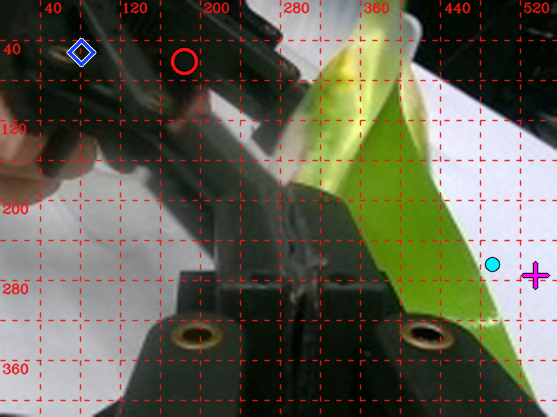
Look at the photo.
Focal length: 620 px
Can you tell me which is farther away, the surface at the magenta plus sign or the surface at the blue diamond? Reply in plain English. It would be the surface at the magenta plus sign.
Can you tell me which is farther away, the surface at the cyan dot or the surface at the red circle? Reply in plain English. The surface at the cyan dot is farther.
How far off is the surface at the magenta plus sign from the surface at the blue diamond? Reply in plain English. 12.4in
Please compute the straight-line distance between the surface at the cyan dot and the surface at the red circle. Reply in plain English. Close to 9.9in.
